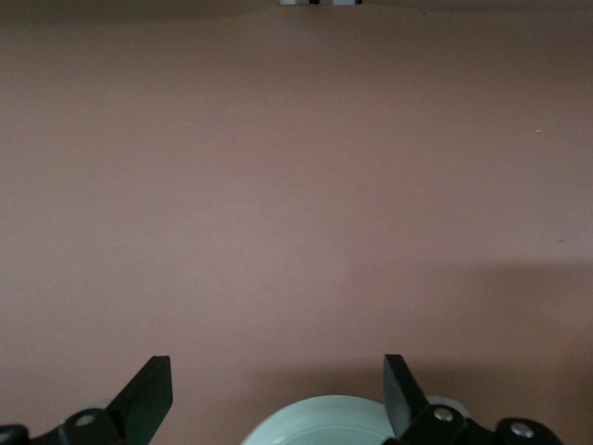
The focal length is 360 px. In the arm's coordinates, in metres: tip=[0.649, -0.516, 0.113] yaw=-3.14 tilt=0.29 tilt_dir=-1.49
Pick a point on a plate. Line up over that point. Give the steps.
Plate: pixel (326, 419)
Where the gripper would land: (291, 335)
Offset right in the image ≈ 0.026 m
Offset up in the image ≈ -0.056 m
Image right, in the arm's axes = (cos(yaw), sin(yaw)) = (cos(-3.14), sin(-3.14)) = (-1.000, -0.002)
Image up, in the arm's axes = (-sin(yaw), cos(yaw)) = (0.002, -1.000)
Move = offset right * image right + offset up * image up = 0.026 * (-1.000, -0.002) + (-0.056) * (0.002, -1.000) = (-0.026, 0.056) m
New position = tip + move = (0.649, -0.516) + (-0.026, 0.056) = (0.623, -0.460) m
Length of the move = sqrt((-0.026)^2 + 0.056^2) = 0.062 m
Already lined up (within 0.02 m)? 0.062 >= 0.02, so no
